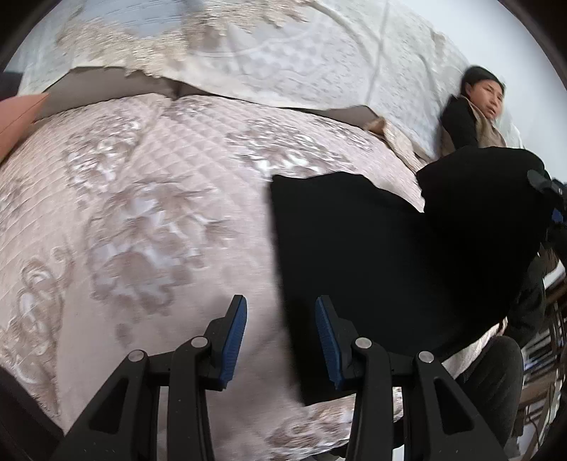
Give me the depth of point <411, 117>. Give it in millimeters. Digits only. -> 493
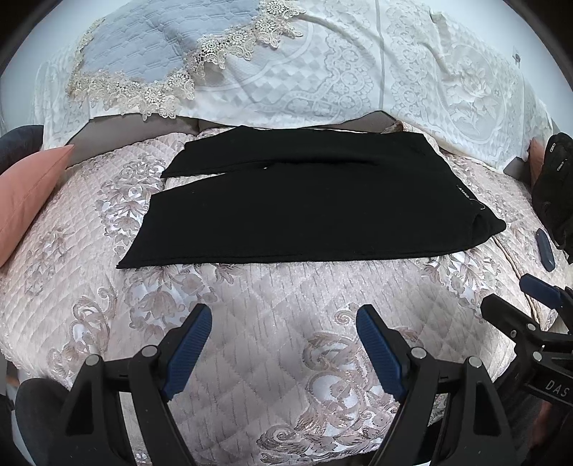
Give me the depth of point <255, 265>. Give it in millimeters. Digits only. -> 216
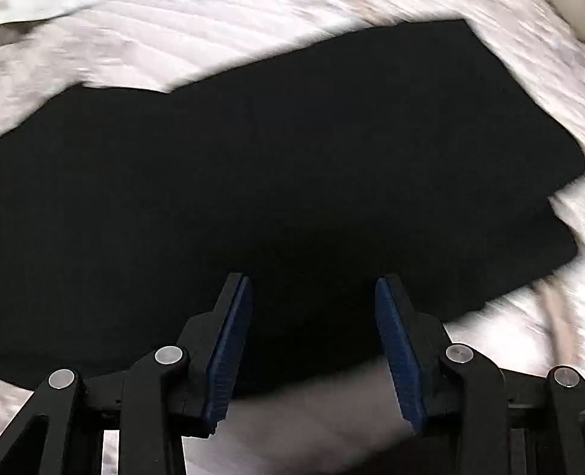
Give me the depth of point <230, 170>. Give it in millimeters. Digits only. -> 181
